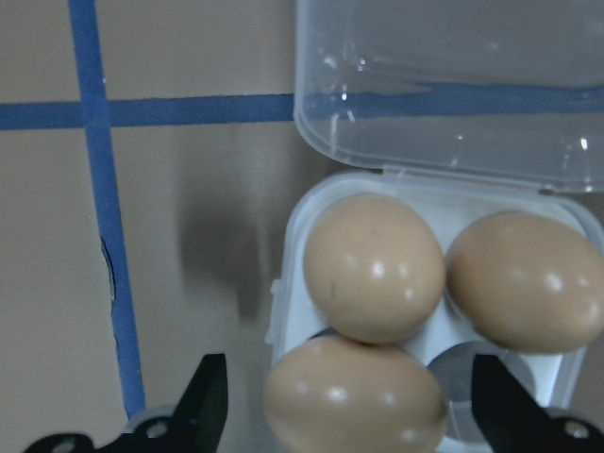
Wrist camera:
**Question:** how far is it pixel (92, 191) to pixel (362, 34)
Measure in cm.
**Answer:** approximately 11.9 cm

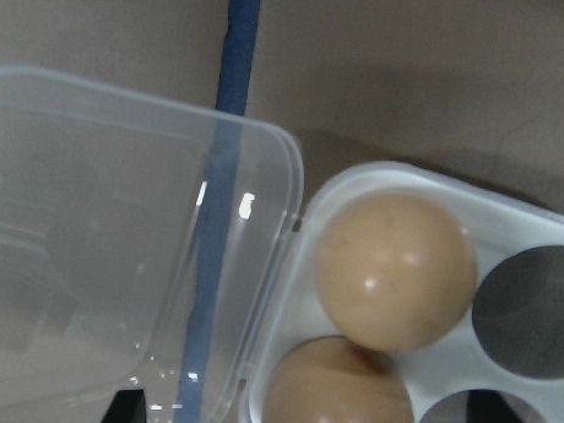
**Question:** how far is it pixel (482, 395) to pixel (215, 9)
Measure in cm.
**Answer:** approximately 13.6 cm

